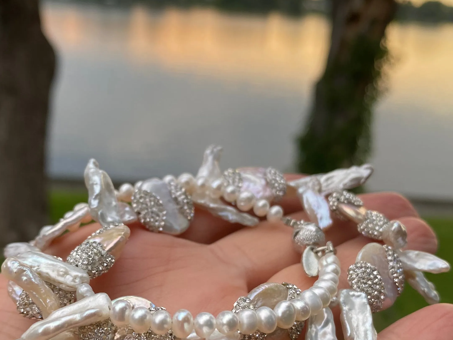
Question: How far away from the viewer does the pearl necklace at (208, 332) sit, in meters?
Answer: Somewhere near 0.223 m.

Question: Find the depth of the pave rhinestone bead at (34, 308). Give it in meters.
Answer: Approximately 0.231 m.

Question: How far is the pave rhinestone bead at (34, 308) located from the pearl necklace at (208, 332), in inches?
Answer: 1.9 in or so.

